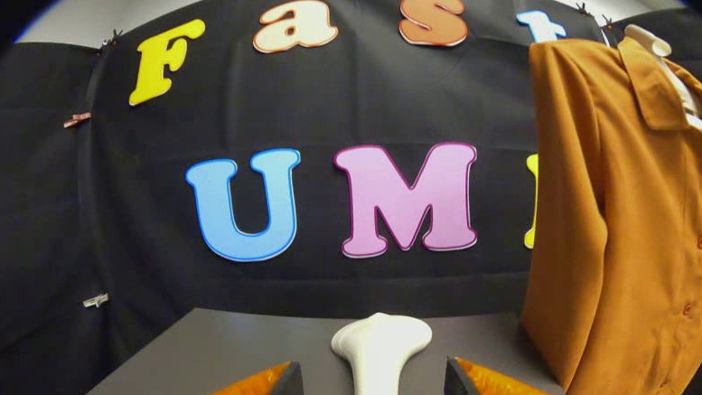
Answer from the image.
The grey table at (x=222, y=356) — depth in millimeters?
~320 millimetres
how far apart the spot at pixel (x=499, y=258) and the grey table at (x=222, y=356)
Answer in millimeters.
~737 millimetres
Where along the depth axis is the spot at pixel (x=499, y=258), counting from the camera in millimeters?
~744 millimetres
What's the distance to the spot at pixel (x=515, y=200) from the camera position in millimeters?
~729 millimetres
Which is at a greater distance from the camera, the spot at pixel (x=344, y=367) or the spot at pixel (x=400, y=281)?
the spot at pixel (x=400, y=281)
